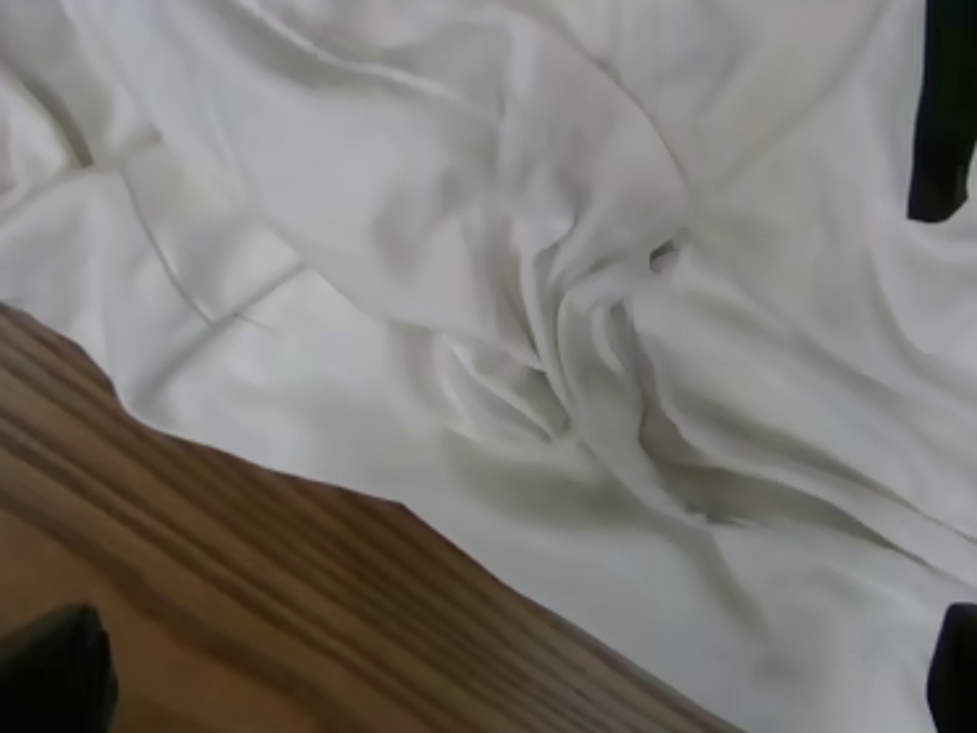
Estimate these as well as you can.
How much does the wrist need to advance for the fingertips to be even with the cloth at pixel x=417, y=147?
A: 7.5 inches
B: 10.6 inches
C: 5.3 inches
C
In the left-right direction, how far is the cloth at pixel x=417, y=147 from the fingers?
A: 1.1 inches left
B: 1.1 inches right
A
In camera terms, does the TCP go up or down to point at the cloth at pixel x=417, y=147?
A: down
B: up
B
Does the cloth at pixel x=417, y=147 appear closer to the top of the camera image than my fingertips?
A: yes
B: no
A
